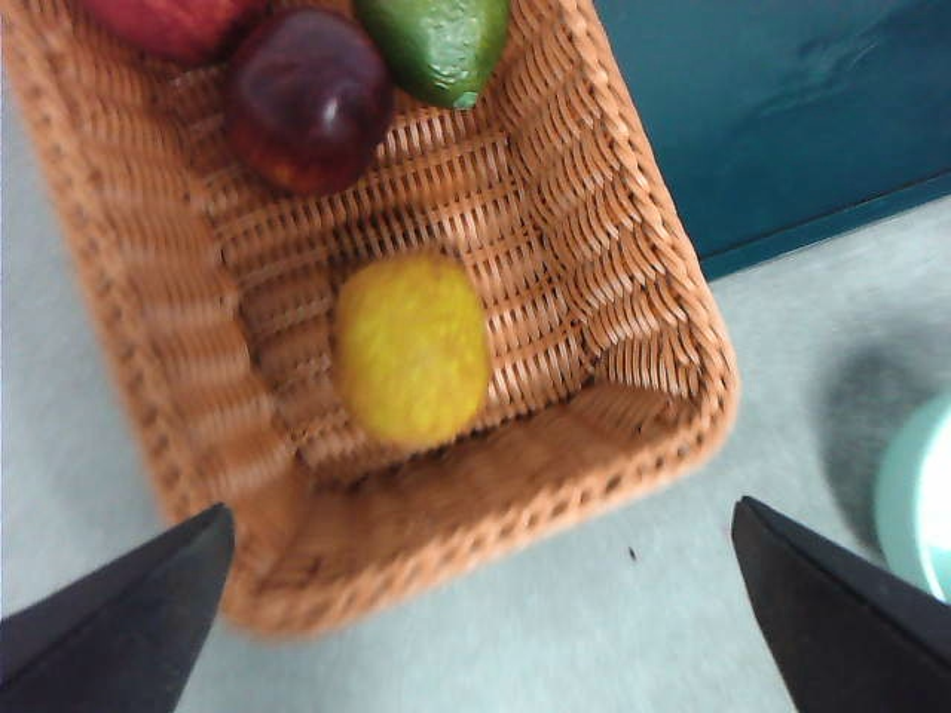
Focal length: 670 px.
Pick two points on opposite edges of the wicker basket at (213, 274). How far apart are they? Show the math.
True span: about 19.8 cm
Edges: (102, 338), (646, 141)
Apparent span = sqrt((646 - 102)^2 + (338 - 141)^2) = 579 px
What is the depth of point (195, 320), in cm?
24.7
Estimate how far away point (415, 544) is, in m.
0.223
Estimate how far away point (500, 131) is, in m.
0.297
